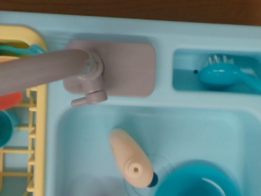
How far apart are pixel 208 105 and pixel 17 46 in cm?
19.2

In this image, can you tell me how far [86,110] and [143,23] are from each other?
0.389 ft

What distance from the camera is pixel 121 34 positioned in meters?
0.388

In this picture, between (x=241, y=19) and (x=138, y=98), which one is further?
(x=241, y=19)

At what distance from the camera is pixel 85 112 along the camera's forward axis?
44.8 centimetres

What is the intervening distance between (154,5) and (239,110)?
0.172m

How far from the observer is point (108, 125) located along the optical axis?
0.452 m

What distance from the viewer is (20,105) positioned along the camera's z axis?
0.437 metres

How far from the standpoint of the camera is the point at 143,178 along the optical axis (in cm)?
35.6

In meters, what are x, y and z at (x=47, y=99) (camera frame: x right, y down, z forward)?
(-0.078, 0.001, 0.385)

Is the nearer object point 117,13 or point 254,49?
point 254,49

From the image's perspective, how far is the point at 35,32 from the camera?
38.0 centimetres

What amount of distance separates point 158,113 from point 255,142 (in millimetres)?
106

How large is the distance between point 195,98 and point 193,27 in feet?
0.221

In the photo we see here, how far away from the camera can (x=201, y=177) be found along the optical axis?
0.439m

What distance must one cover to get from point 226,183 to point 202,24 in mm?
169

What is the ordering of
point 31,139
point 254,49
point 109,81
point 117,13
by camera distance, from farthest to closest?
point 117,13
point 31,139
point 254,49
point 109,81

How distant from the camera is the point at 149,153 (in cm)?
45.4

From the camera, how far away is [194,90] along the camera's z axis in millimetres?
427

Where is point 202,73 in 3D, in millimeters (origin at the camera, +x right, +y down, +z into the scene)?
(73, -24, 414)

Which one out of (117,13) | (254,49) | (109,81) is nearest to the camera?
(109,81)

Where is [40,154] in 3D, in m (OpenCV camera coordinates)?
(-0.085, 0.053, 0.383)

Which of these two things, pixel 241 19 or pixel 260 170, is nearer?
pixel 260 170
